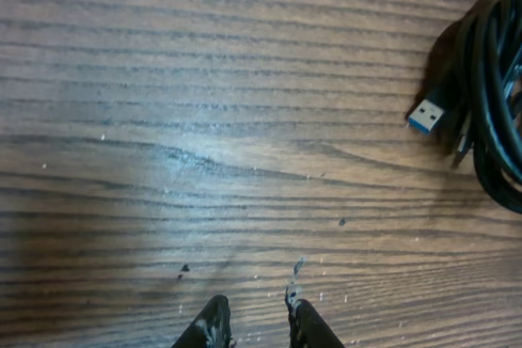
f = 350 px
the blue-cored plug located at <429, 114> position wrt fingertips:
80mm right, 33mm up, 94mm forward
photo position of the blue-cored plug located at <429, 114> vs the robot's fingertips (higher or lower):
higher
